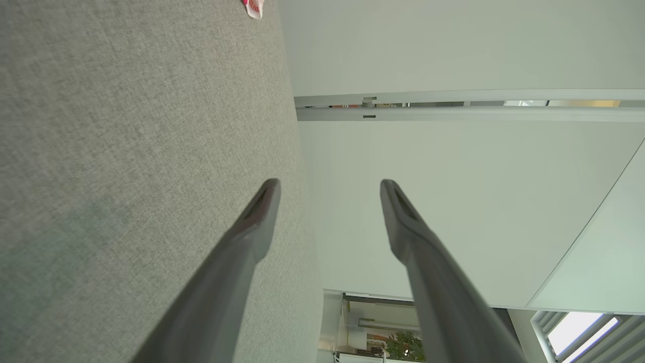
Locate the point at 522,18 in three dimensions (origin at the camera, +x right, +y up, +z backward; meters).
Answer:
(0.433, 0.338, -0.510)

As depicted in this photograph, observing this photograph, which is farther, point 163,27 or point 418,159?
point 418,159

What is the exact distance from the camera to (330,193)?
0.90 meters

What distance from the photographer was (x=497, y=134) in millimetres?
675

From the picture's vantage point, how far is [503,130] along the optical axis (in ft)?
2.18

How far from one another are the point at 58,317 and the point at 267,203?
4.26 inches

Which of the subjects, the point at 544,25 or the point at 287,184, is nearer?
the point at 287,184

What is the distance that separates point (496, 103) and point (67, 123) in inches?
31.38

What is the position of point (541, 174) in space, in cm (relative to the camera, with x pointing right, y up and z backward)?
(65.9, 0.1, -72.2)

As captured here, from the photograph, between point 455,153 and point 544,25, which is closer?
point 544,25

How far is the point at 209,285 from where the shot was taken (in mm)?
61

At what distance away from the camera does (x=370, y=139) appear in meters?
0.74

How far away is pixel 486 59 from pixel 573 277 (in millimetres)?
995

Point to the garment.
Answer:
(254, 6)

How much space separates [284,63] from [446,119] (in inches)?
20.06

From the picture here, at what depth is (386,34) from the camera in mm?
575

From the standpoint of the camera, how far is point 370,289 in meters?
1.25

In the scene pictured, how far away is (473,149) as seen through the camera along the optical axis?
0.71 meters
